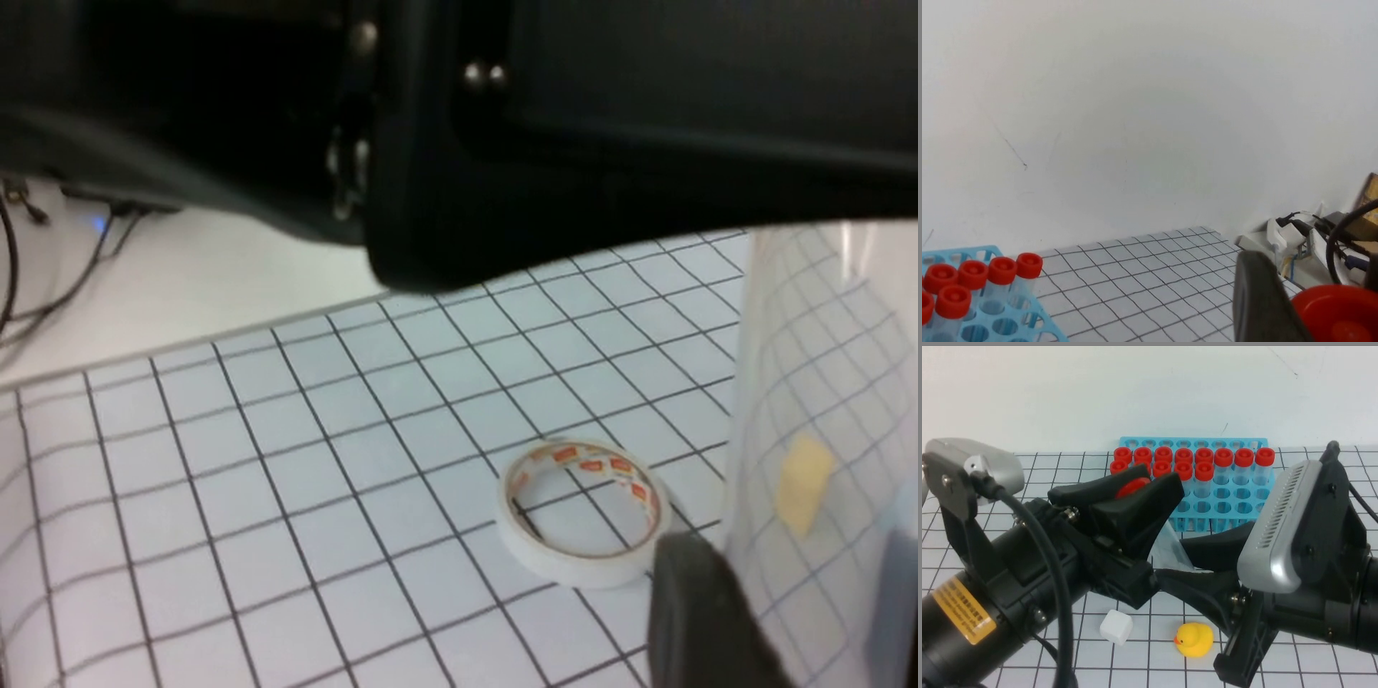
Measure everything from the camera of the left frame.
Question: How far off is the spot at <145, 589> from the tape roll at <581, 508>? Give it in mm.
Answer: 229 millimeters

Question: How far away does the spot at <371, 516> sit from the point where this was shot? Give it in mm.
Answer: 468 millimeters

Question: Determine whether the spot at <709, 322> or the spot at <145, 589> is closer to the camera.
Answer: the spot at <145, 589>

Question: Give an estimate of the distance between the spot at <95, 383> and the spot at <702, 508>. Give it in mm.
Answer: 371 millimeters

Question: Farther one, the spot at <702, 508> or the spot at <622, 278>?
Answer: the spot at <622, 278>

